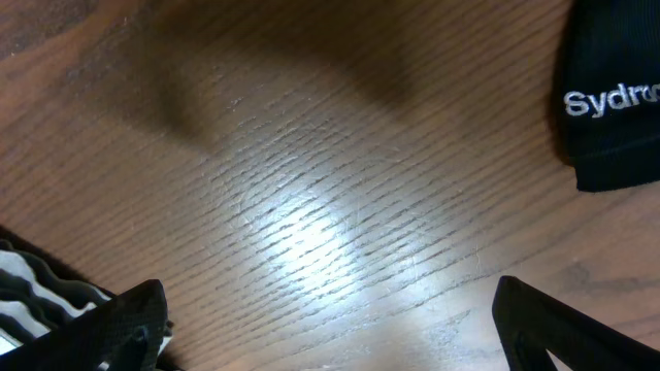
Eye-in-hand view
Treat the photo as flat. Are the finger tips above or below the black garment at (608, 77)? Below.
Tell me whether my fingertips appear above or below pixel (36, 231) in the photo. Below.
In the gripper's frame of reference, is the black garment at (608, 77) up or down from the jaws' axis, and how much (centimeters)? Up 5.7 centimeters.
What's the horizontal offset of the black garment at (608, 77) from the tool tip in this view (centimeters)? Right 10.0 centimeters.
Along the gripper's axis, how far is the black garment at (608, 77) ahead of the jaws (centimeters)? Around 5.1 centimeters.
